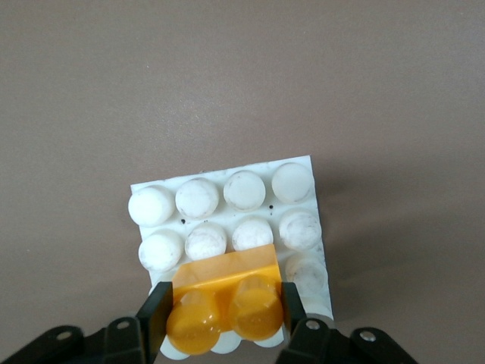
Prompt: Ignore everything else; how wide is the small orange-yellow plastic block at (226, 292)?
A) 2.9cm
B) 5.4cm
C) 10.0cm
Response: B) 5.4cm

